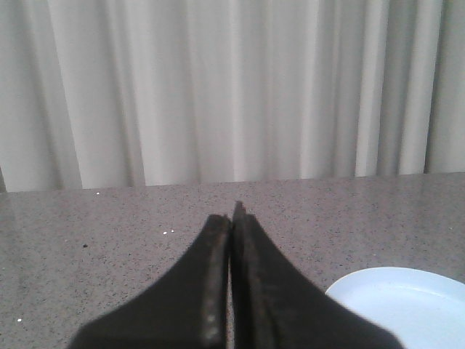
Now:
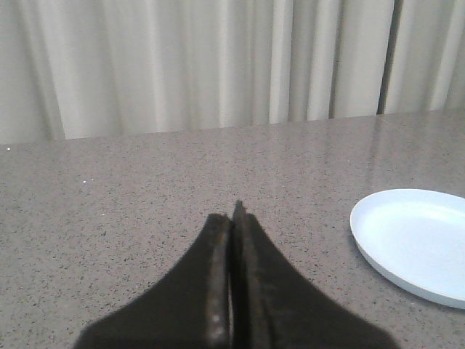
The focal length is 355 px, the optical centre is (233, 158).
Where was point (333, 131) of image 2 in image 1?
[429, 190]
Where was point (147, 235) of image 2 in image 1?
hidden
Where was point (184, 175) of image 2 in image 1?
hidden
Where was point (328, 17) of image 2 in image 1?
[423, 66]
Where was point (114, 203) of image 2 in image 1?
hidden
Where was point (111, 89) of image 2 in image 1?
[194, 139]
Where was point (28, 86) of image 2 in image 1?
[121, 136]
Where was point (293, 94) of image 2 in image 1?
[381, 147]
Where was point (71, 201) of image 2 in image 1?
[152, 253]
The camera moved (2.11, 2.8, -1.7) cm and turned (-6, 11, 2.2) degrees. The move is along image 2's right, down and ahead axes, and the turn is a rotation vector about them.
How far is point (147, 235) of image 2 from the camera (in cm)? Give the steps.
In image 1: hidden, so can't triangulate
Depth by eye ≈ 42.0 cm
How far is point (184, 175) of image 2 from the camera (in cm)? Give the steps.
In image 1: hidden, so can't triangulate
Depth by eye ≈ 55.2 cm
